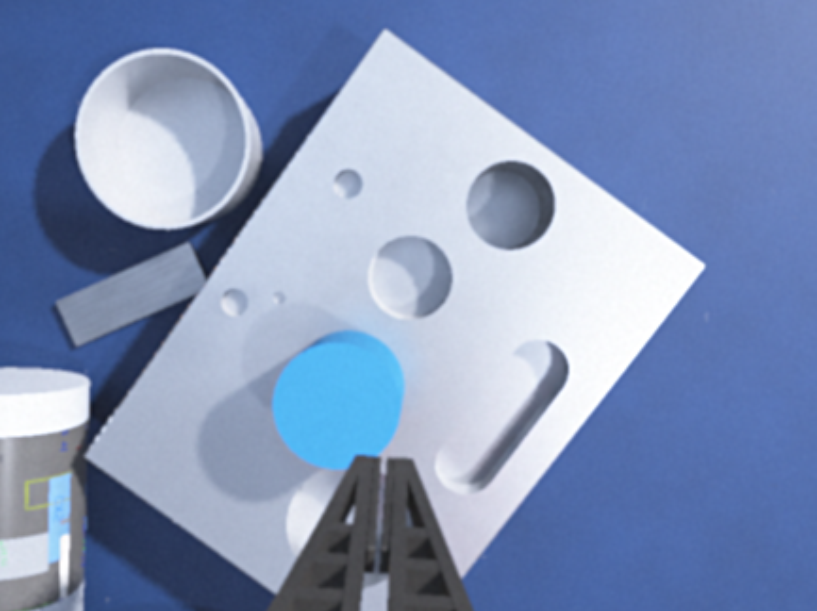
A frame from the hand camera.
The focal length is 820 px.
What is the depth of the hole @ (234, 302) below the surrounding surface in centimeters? 0.6 cm.
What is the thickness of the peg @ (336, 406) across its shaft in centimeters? 4.2 cm.
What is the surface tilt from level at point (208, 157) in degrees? 0°.
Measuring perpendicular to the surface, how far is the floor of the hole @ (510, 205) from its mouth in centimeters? 4.4 cm.
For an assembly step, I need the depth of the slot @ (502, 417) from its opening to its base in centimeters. 1.2 cm.
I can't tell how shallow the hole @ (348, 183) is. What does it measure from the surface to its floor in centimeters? 0.8 cm.
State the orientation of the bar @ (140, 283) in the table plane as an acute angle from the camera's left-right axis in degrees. 23°.
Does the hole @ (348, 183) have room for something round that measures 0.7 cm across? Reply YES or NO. YES.
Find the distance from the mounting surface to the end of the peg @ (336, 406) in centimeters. 3.8 cm.
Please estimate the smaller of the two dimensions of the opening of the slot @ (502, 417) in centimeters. 2.3 cm.
